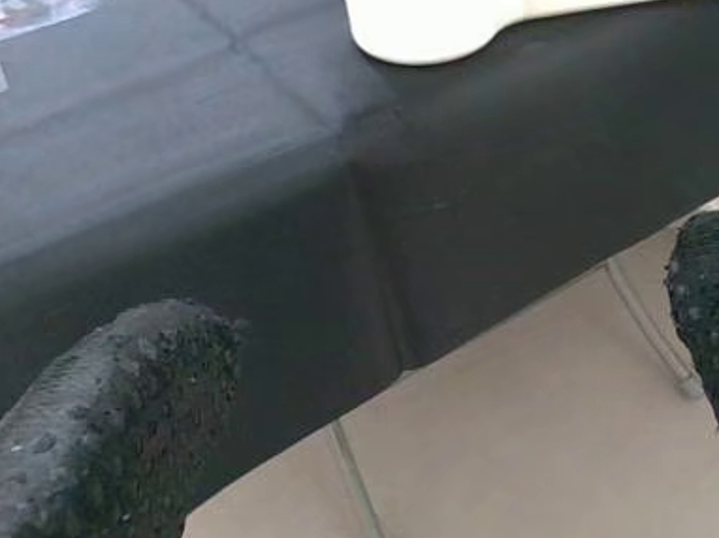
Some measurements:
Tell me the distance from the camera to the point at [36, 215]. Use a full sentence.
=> Seen from the camera, the point at [36, 215] lies at a depth of 25.8 cm.
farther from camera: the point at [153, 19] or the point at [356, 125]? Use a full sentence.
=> Comparing how far the point at [153, 19] and the point at [356, 125] are from the camera, the farther is the point at [153, 19].
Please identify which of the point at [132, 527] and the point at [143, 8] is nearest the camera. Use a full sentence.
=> Weighing the point at [132, 527] against the point at [143, 8] for camera distance, the nearer is the point at [132, 527].
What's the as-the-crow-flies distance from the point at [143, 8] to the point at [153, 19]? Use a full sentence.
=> The point at [143, 8] and the point at [153, 19] are 1.4 cm apart.
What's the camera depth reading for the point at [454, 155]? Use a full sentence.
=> The distance from the camera to the point at [454, 155] comes out to 28.7 cm.
